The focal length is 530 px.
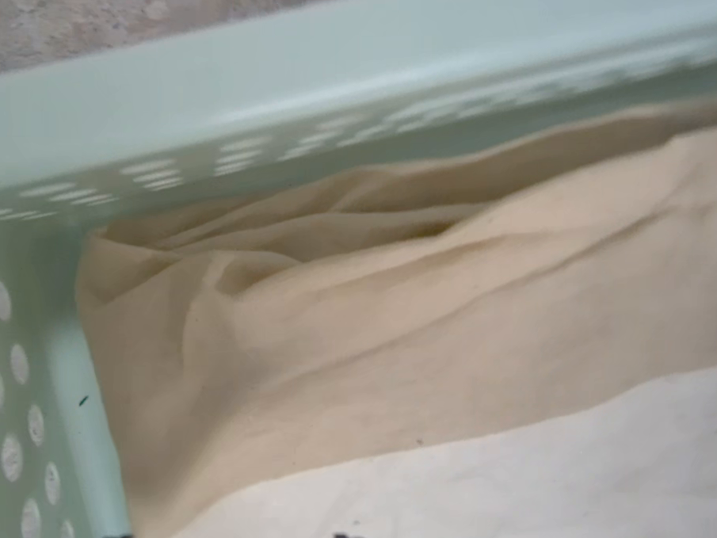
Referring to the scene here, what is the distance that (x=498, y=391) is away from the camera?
5.90 inches

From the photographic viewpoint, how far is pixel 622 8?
0.076m

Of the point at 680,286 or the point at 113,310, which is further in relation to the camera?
the point at 680,286

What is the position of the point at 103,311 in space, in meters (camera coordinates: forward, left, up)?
(0.124, 0.064, -0.010)

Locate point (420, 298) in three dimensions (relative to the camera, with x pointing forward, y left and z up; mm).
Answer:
(136, -14, -7)

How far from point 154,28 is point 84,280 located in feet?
0.206

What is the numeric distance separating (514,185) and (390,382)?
2.15 inches

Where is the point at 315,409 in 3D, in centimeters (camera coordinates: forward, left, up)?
(14.1, 1.2, -3.4)

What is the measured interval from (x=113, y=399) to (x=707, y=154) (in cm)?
15.1

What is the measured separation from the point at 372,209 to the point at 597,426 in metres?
0.084

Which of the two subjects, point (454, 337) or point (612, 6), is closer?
point (612, 6)

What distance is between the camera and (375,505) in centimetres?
15.7

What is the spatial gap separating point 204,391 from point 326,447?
37 mm

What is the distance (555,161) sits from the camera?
137 millimetres

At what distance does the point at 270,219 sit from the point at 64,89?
0.074 metres

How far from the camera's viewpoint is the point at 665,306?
0.497 feet

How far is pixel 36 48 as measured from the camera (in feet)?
0.389

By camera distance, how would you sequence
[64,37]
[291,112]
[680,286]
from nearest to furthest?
[291,112] → [64,37] → [680,286]

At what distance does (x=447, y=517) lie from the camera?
162mm

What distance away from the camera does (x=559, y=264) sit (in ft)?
0.466

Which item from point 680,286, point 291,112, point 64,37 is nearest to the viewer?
point 291,112

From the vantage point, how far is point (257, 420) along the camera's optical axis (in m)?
0.135

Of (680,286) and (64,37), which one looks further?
(680,286)
